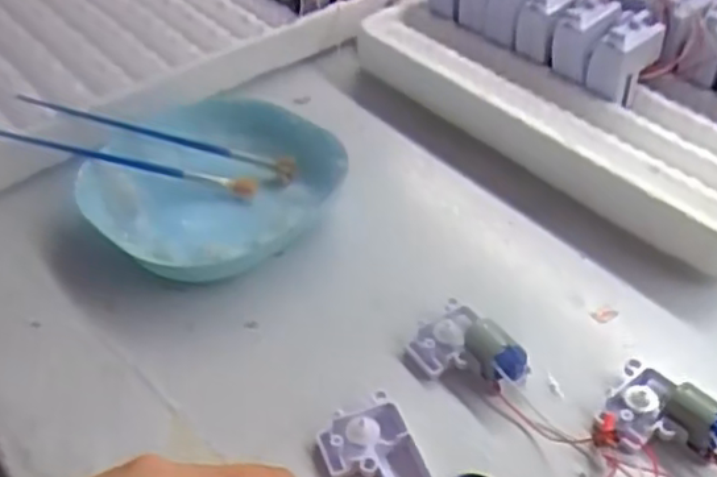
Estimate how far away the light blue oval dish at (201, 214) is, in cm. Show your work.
Edges: (75, 178), (343, 178)
Actual size ~ 14.6 cm
Size in the image = 343 - 75 = 268 px
Focal length ~ 820 px
Depth = focal length * actual size / size in the image = 820 * 14.6 / 268 = 44.7 cm
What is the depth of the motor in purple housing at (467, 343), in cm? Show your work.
Edges: (420, 324), (523, 383)
Actual size ~ 5.2 cm
Size in the image = sqrt((523 - 420)**2 + (383 - 324)**2) = 119 px
Depth = focal length * actual size / size in the image = 820 * 5.2 / 119 = 35.8 cm
